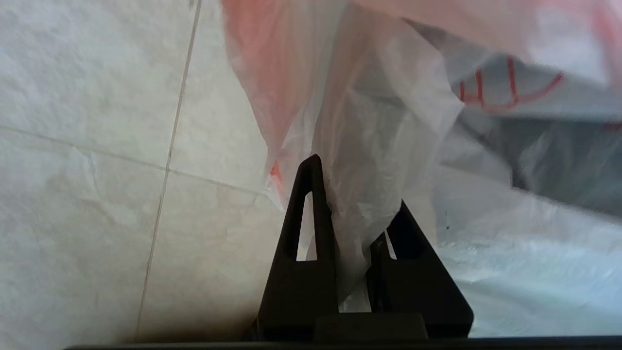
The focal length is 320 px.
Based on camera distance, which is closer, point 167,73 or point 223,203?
point 167,73

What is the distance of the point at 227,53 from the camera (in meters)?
0.332

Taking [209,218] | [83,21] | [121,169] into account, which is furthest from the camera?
[209,218]

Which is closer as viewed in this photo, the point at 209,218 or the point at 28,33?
the point at 28,33

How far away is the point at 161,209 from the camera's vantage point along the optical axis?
421 millimetres

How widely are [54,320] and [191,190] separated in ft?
1.137

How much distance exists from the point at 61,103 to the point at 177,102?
121mm

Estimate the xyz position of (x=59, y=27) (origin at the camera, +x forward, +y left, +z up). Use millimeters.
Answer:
(306, 245, 145)

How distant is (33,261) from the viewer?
44.1 cm

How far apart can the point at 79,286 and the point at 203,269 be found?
188 millimetres

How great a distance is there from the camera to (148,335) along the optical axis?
1.784ft

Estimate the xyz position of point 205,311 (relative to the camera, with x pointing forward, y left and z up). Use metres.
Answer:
(0.527, 0.177, -0.224)

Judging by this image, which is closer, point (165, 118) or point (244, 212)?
point (165, 118)

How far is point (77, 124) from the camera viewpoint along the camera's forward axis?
0.354 m

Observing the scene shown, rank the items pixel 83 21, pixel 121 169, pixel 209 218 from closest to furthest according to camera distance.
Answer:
pixel 83 21 < pixel 121 169 < pixel 209 218

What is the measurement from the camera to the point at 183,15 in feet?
1.020

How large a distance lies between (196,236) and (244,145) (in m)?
0.160

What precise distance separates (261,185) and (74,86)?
0.229 m

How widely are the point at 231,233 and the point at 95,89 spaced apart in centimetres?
23.8

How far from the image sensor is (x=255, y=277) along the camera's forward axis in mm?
499

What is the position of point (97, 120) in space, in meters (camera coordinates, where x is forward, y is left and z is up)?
(0.355, 0.241, 0.064)

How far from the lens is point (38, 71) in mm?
323

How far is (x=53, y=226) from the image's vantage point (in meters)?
0.417
